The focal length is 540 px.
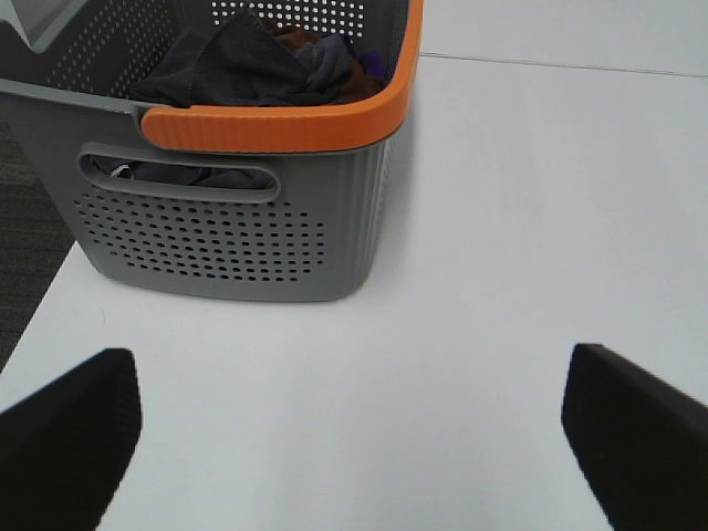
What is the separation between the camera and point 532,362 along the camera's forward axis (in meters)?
0.41

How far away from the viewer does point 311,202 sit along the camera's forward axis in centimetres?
34.0

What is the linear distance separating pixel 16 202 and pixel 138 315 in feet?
4.43

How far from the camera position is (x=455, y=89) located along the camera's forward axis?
2.155ft

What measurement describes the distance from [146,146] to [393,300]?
226 mm

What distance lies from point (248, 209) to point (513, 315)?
229mm

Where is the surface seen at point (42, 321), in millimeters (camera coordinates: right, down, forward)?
(-236, 61, 420)

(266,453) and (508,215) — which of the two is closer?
(266,453)

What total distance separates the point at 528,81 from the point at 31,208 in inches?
54.45

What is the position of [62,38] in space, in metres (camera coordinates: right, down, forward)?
(-0.216, -0.151, 0.411)

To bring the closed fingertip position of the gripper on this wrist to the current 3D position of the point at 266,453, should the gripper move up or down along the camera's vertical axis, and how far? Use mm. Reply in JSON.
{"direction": "down", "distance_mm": 106}

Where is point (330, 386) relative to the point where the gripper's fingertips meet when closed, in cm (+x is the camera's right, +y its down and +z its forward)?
(-1.6, 7.2, 26.9)

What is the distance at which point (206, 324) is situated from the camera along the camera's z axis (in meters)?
0.42

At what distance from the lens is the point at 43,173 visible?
350 mm

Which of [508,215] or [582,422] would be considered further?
[508,215]

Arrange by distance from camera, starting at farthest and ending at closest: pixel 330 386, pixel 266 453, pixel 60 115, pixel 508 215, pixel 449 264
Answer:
pixel 508 215 → pixel 449 264 → pixel 330 386 → pixel 266 453 → pixel 60 115

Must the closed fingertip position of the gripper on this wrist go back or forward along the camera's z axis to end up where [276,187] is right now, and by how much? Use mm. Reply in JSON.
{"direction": "forward", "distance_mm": 209}

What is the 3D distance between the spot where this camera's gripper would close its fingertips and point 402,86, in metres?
0.22

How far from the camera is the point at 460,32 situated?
75.0cm

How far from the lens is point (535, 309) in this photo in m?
0.44

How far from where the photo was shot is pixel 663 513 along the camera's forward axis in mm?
88

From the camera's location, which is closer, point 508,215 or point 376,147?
point 376,147

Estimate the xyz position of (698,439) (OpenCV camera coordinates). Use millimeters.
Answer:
(51, 29, 81)

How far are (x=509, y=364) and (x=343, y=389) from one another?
12.5 centimetres

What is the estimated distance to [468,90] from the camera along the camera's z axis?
0.66m

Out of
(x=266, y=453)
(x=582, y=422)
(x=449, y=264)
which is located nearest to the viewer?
(x=582, y=422)

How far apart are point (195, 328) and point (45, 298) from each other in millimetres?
124
